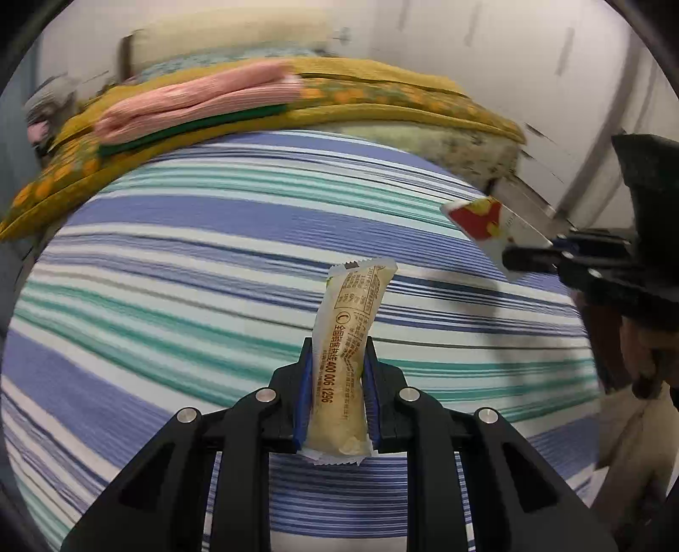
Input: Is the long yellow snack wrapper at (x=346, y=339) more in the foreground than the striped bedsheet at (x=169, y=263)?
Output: Yes.
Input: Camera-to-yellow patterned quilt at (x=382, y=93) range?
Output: 47.7 cm.
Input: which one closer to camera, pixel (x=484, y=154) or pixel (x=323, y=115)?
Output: Pixel (x=323, y=115).
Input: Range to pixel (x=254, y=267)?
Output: 19.4 cm.
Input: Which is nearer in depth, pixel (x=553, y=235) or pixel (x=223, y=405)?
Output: Pixel (x=223, y=405).
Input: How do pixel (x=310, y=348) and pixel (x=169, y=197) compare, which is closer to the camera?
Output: Pixel (x=310, y=348).
